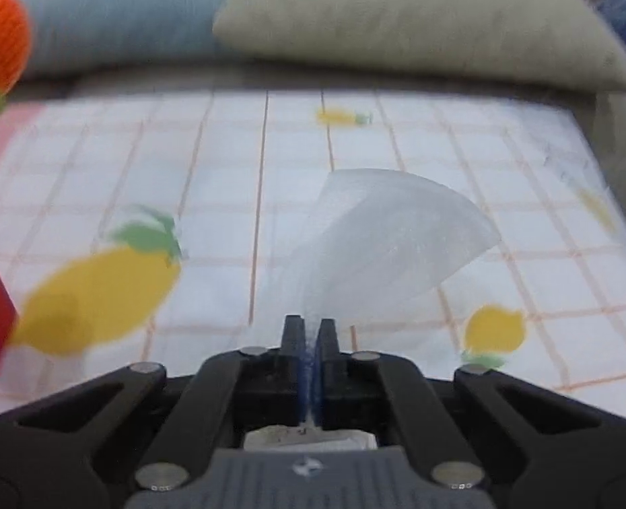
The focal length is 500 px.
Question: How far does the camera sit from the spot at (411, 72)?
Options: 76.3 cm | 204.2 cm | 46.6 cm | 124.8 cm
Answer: 46.6 cm

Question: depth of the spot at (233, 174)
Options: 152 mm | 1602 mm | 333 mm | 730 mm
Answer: 333 mm

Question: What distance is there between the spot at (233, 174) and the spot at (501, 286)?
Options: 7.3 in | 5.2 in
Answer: 7.3 in

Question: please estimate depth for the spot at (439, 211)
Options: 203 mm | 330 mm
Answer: 203 mm

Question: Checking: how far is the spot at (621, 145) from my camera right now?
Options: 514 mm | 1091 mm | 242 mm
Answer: 514 mm

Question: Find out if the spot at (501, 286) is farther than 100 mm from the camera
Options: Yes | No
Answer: Yes

